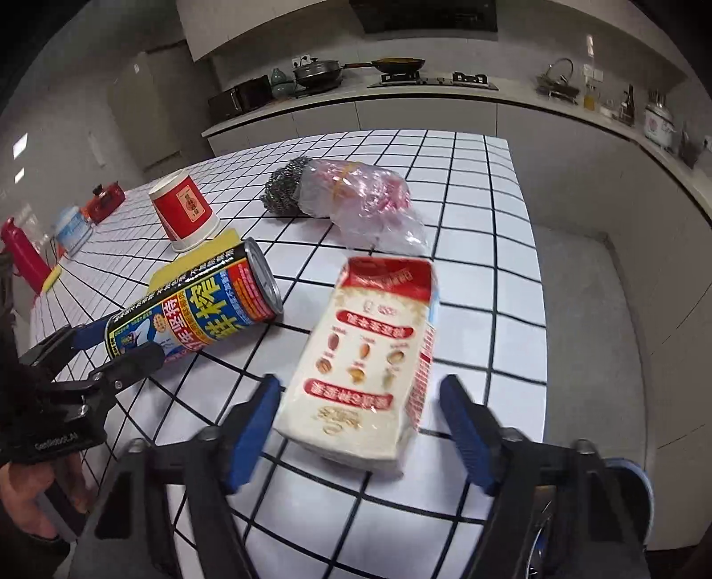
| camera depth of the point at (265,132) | 152.6 cm |
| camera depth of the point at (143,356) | 11.3 cm |
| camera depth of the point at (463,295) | 16.2 cm |
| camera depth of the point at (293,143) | 42.6 cm |
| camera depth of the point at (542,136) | 98.0 cm |
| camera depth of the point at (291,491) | 10.7 cm |
